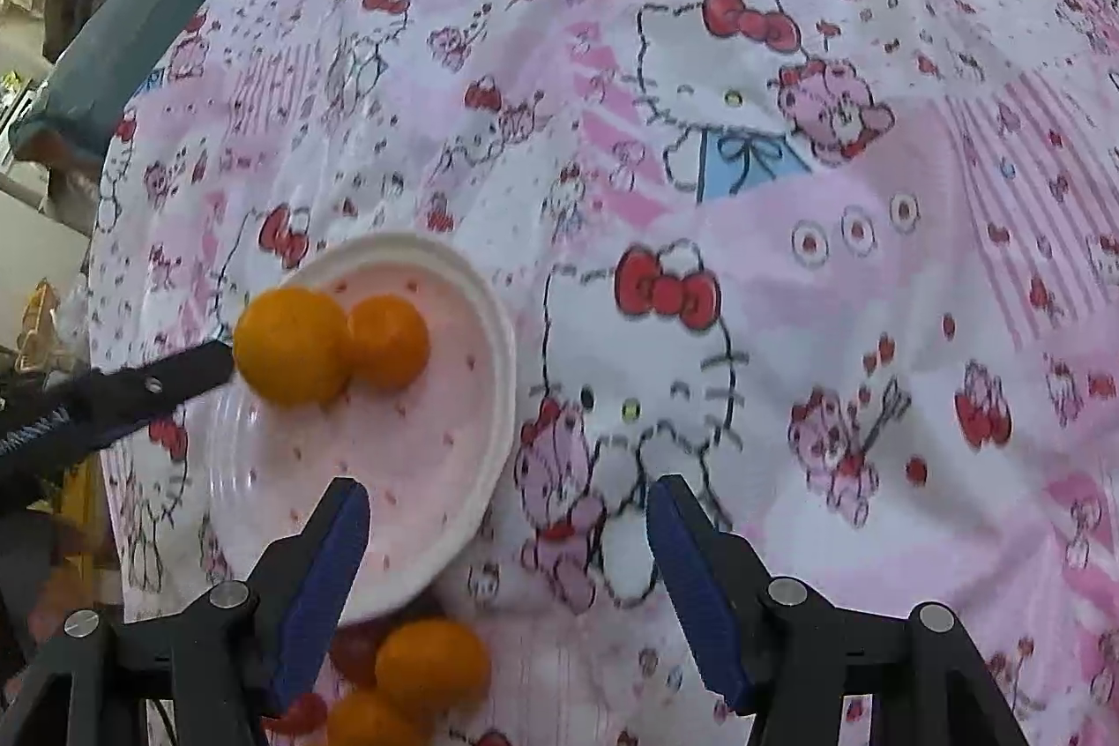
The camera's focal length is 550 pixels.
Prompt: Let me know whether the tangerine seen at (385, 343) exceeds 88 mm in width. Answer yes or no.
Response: No.

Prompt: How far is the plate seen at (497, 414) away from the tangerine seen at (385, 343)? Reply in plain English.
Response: Somewhere around 68 mm.

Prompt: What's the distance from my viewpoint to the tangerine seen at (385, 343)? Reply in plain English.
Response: 246 mm from the camera.

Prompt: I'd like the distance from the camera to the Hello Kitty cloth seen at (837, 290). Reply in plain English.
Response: Estimated at 175 mm.

